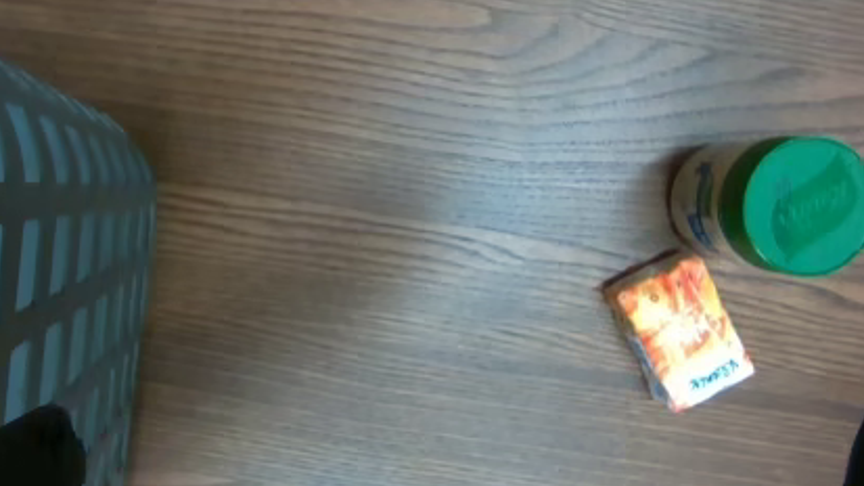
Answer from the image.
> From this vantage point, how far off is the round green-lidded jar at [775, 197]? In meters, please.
Somewhere near 0.31 meters.
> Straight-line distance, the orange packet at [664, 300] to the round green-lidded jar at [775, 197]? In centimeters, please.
Approximately 8 centimeters.
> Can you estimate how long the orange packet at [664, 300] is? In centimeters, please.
I make the orange packet at [664, 300] about 8 centimeters.
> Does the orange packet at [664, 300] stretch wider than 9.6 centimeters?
No
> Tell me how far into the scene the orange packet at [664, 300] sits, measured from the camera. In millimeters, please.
365 millimeters, roughly.
